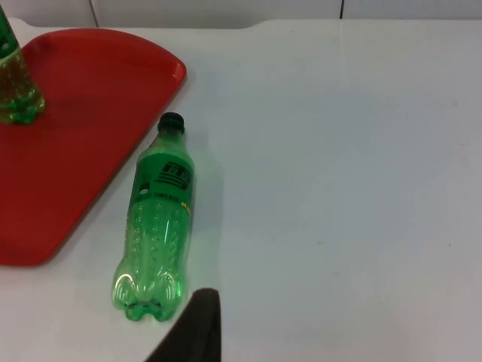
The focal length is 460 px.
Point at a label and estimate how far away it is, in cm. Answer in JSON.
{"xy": [164, 176], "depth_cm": 44.9}
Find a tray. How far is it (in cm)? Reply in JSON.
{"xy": [106, 81], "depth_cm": 64.5}
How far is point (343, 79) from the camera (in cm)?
62.8
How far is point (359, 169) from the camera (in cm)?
52.3
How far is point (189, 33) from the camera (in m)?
0.72
